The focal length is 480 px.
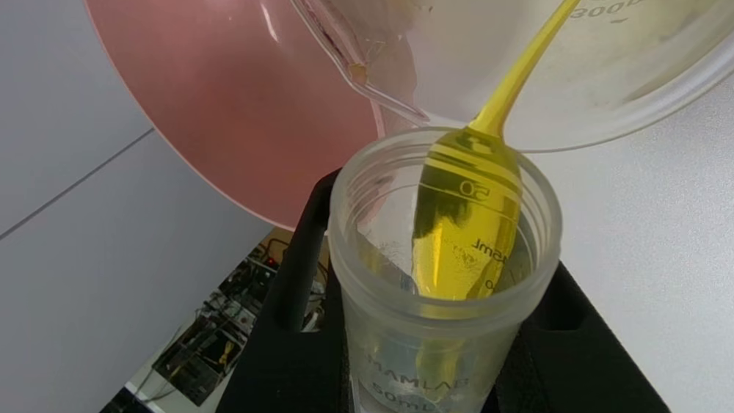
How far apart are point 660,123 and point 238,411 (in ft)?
0.608

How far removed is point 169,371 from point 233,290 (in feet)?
1.648

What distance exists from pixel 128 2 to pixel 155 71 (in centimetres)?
3.3

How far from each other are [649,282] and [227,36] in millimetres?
247

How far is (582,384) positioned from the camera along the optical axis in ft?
0.228

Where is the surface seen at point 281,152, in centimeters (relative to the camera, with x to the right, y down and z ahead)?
(-4.5, -2.9, 25.0)

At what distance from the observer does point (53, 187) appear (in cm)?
33.0

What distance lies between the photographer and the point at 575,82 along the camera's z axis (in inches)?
7.44

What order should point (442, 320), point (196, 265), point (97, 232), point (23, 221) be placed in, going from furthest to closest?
1. point (196, 265)
2. point (97, 232)
3. point (23, 221)
4. point (442, 320)

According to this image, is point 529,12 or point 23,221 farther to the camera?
point 23,221

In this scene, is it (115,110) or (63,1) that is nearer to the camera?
(63,1)

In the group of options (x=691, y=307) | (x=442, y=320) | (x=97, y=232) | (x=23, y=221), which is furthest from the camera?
(x=97, y=232)

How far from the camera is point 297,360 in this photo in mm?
74

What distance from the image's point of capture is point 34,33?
254mm

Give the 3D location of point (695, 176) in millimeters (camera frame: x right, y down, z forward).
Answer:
(132, -12, 187)

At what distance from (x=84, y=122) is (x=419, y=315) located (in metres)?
0.328

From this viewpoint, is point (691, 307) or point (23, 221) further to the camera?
point (23, 221)

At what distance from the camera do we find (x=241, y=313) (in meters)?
2.393

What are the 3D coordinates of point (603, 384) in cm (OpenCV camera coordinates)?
(3.5, 2.6, 6.9)

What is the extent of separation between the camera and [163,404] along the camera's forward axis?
2052mm

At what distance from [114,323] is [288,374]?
52.3cm

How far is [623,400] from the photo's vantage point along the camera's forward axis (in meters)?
0.067

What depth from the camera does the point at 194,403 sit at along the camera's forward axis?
2.053 meters
